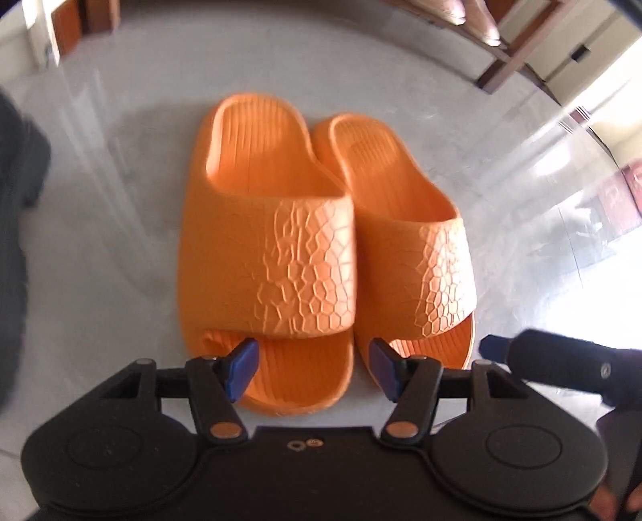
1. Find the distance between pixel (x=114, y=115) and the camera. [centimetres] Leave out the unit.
18.3
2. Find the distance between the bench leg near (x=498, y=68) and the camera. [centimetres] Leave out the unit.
38.2
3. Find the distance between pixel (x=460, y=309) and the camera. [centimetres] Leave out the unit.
16.2
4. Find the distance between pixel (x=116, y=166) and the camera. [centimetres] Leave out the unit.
17.3
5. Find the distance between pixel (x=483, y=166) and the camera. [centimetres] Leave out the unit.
30.2
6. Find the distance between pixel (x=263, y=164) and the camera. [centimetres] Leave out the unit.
18.8
